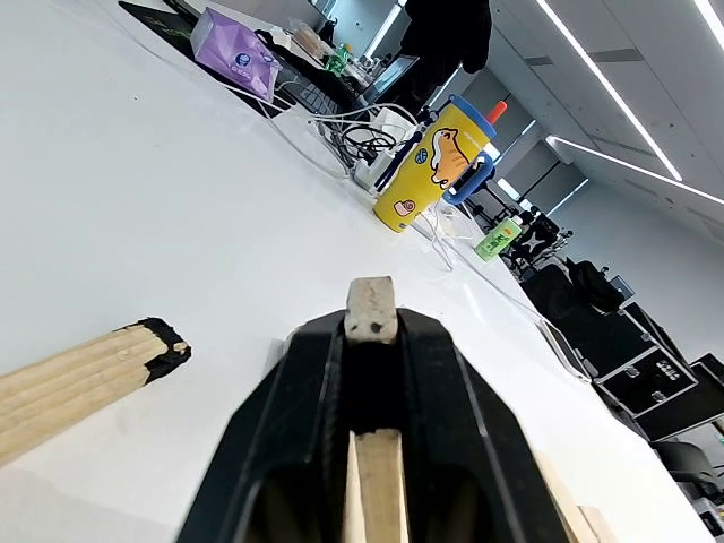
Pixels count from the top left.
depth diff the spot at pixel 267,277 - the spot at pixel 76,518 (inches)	6
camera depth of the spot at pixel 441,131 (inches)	20
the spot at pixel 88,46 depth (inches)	13
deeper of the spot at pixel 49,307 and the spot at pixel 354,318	spot at pixel 49,307
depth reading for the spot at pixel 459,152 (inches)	20
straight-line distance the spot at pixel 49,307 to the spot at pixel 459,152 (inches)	20
